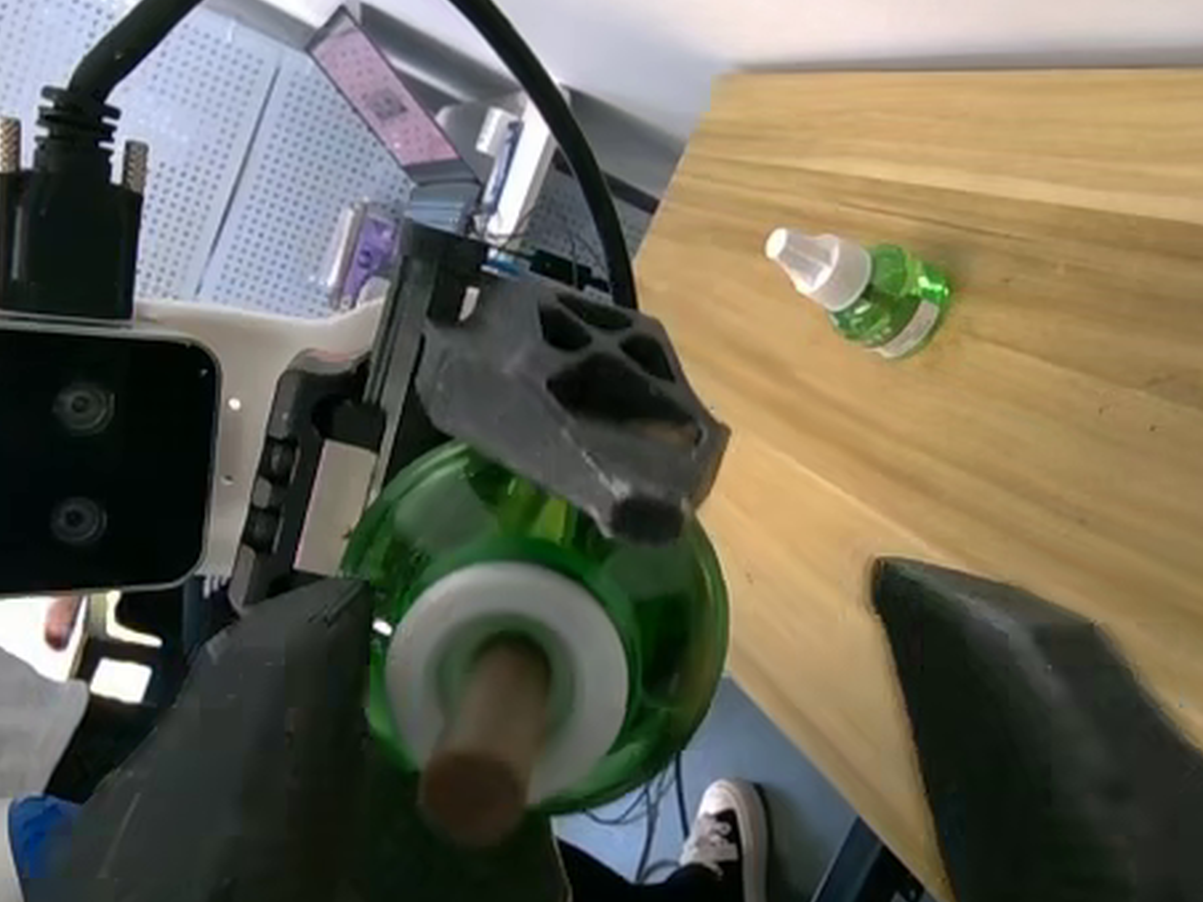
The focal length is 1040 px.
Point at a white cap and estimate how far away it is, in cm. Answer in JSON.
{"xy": [826, 267], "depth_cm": 44.1}
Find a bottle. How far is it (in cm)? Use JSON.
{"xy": [887, 296], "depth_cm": 45.2}
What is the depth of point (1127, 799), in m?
0.064
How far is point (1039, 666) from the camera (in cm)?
7.4
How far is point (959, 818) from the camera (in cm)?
8.3
